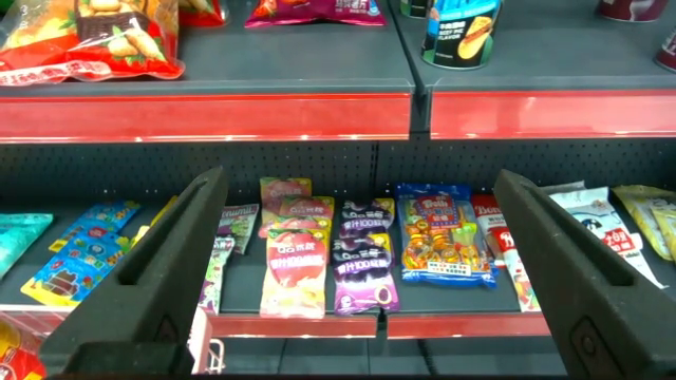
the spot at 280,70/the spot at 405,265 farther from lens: the spot at 405,265
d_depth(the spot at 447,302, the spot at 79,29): 28.9cm
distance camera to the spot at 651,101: 28.3cm
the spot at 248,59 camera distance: 33.9cm
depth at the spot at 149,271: 8.1cm
